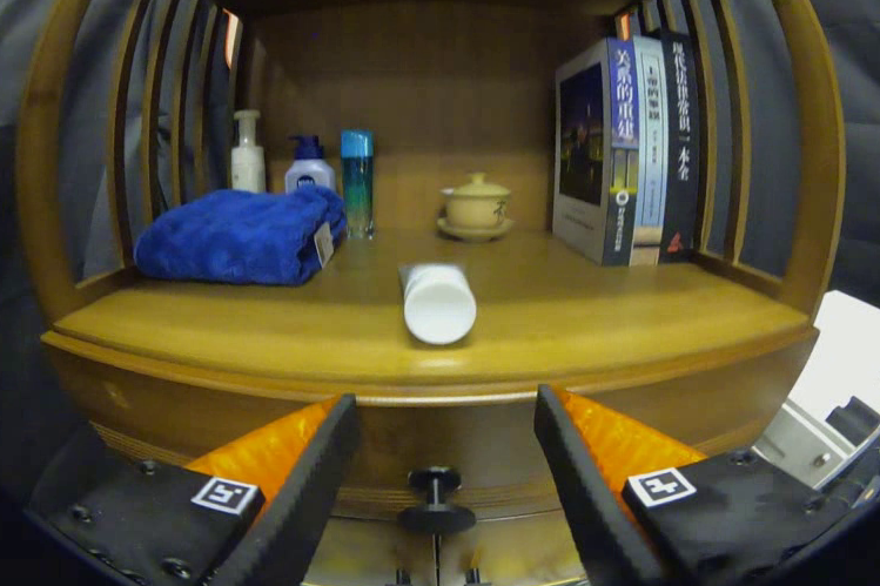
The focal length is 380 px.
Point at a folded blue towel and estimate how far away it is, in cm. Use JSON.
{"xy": [237, 237], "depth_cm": 28.0}
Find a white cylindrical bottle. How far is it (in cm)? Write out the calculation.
Pixel: (438, 302)
Endpoints: (403, 307), (475, 301)
Size in the image = sqrt((475 - 403)**2 + (307 - 301)**2) = 72 px
Physical size ~ 3.7 cm
Distance = focal length * physical size / size in the image = 380 * 3.7 / 72 = 19.5 cm
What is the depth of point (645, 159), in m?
0.321
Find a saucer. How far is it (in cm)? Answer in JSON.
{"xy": [476, 234], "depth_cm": 44.3}
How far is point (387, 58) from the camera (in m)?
0.476
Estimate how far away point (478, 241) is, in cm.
45.5
